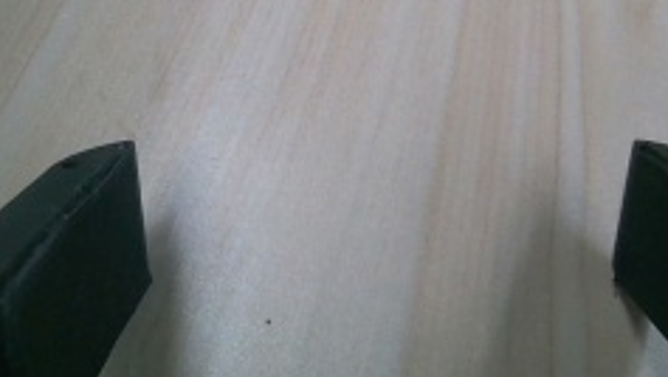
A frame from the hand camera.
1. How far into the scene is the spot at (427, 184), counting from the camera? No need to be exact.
Approximately 11 cm.
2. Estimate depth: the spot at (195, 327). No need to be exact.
10 cm.
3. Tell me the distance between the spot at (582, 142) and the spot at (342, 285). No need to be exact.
About 5 cm.
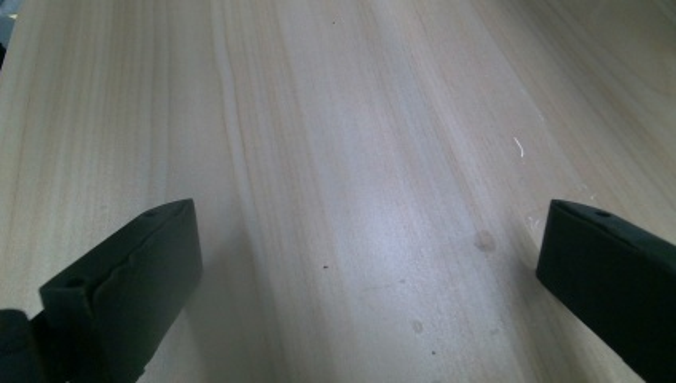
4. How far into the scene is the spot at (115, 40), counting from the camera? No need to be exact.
Approximately 14 cm.
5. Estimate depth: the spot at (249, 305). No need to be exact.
9 cm.
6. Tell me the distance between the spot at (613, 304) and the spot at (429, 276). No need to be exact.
About 4 cm.
